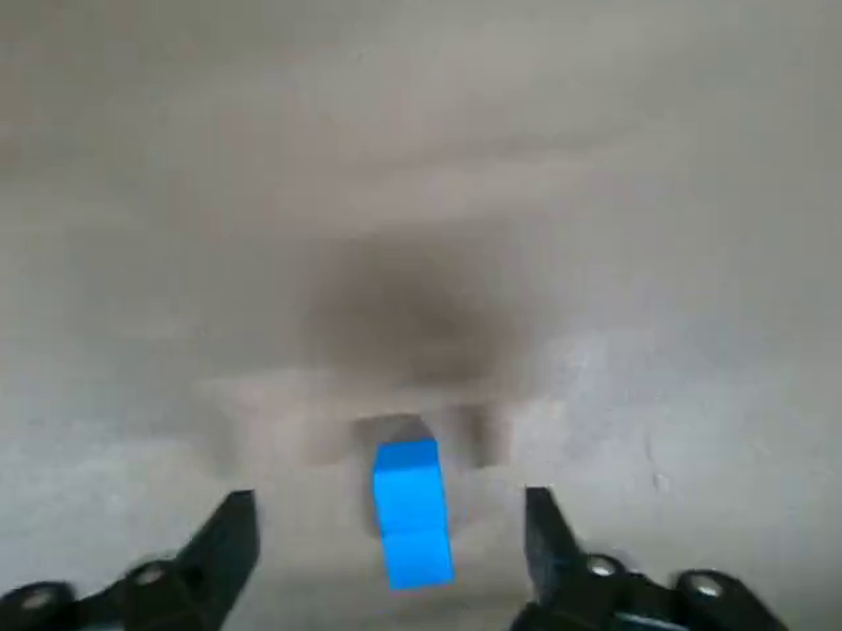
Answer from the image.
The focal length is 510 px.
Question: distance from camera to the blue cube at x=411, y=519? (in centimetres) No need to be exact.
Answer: 14

